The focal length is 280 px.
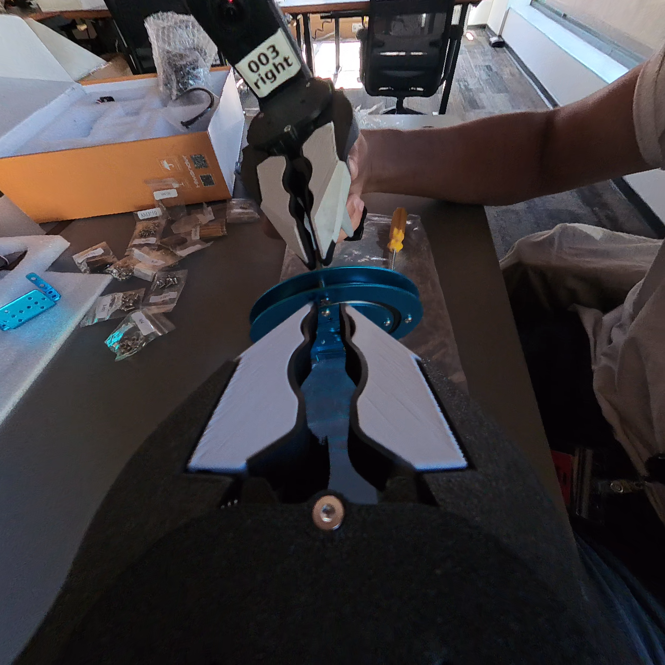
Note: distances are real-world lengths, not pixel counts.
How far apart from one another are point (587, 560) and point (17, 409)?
21.27 inches

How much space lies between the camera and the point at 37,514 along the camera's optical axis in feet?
0.639

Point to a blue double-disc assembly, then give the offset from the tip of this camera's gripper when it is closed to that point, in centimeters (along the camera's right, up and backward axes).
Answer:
(363, 284), offset (1.7, 1.1, 0.4)

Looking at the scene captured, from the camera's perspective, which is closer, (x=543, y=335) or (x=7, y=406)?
(x=7, y=406)

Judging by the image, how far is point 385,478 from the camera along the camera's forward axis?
2.79 inches

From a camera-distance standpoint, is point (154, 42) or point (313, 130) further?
point (154, 42)

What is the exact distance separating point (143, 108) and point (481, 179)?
1.832 feet

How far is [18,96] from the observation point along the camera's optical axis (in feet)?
1.507

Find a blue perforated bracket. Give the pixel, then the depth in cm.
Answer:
[326, 332], 18.3 cm

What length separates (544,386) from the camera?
35.7 cm

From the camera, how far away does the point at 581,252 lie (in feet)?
1.401

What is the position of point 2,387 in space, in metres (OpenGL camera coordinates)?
(-0.294, -0.049, -0.248)

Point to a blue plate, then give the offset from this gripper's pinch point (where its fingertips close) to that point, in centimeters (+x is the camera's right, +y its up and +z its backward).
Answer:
(22, 311), offset (-31.5, 0.7, -13.1)

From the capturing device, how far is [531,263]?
43.7cm

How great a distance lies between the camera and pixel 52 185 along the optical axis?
0.365 metres

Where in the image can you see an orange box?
[108,172]

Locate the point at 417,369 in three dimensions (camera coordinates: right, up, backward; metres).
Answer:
(0.028, -0.012, -0.092)

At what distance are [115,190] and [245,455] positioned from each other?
474 millimetres

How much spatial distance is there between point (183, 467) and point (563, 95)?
11.674 feet

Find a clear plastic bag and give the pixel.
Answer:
(428,324)

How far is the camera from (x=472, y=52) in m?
3.564

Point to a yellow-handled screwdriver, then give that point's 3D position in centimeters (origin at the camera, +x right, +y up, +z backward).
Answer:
(396, 229), at (7.7, 12.3, -33.5)

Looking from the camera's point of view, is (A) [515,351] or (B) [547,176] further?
(B) [547,176]
